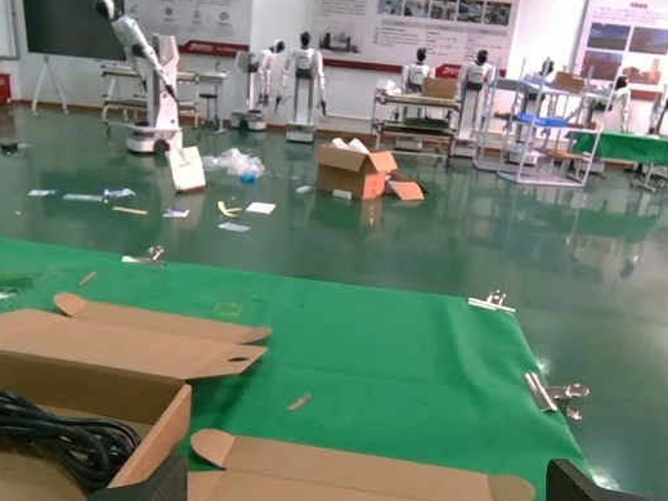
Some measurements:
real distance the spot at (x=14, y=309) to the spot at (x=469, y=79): 6067 mm
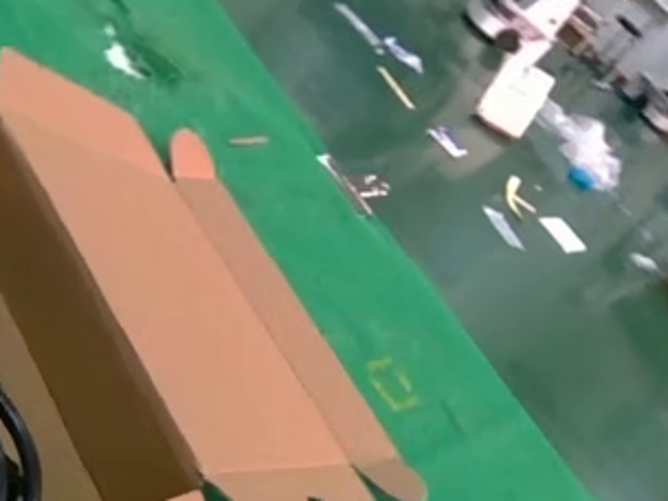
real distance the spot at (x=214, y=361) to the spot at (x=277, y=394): 59 mm
